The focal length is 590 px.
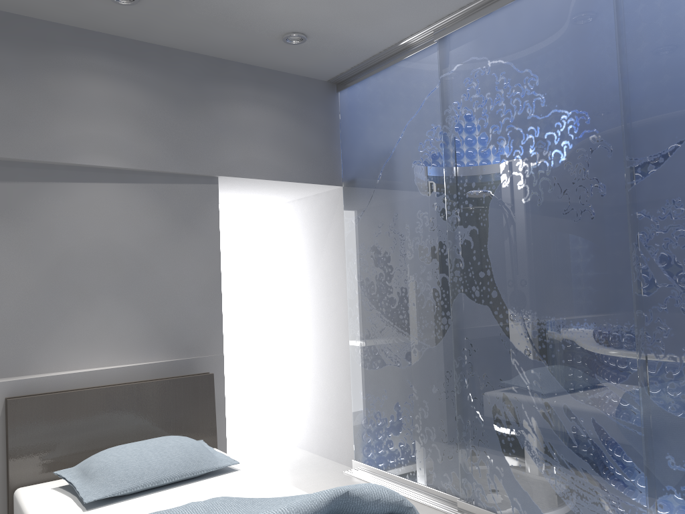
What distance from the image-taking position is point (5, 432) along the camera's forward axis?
2835 mm

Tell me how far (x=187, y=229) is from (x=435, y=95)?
5.49ft

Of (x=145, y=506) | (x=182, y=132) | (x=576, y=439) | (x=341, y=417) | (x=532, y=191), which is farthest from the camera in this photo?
(x=341, y=417)

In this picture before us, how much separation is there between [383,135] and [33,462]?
268cm

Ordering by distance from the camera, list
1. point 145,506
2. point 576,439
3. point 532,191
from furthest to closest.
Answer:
point 532,191 → point 576,439 → point 145,506

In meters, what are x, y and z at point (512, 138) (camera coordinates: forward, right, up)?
(2.99, 0.86, 0.60)

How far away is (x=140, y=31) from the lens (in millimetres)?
3309

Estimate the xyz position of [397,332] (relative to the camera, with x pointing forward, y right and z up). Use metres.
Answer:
(3.75, 0.35, -0.48)

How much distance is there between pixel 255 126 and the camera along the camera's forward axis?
3.85 m

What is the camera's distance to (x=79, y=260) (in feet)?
10.5

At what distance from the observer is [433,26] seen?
339 cm

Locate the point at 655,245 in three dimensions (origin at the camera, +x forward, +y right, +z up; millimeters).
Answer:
(2387, 1258, 44)

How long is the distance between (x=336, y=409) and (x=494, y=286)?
1802 mm

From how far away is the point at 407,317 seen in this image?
3678 millimetres

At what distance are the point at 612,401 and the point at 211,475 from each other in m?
1.84

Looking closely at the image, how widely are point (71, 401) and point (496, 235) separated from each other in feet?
7.53

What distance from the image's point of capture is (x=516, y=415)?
2.98 meters

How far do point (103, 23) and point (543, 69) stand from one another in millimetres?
2305

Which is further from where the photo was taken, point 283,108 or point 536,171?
point 283,108

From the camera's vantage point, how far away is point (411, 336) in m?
3.65

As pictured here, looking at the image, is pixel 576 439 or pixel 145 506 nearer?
pixel 145 506

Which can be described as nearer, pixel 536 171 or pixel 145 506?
pixel 145 506

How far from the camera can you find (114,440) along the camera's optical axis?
3026 millimetres
